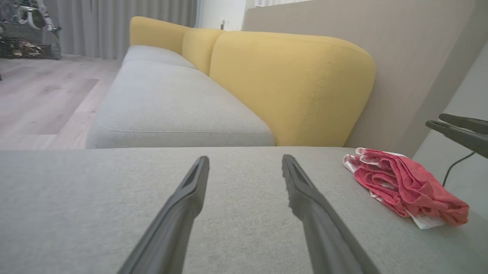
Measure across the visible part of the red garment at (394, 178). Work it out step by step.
Actual size ≈ 19.5 cm
Edge pixels: (362, 150), (446, 222)
Size in pixels = √((446 − 362)² + (222 − 150)²) = 111 px
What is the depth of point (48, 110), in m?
1.09
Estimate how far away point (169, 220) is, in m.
0.07
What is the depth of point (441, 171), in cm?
72.4
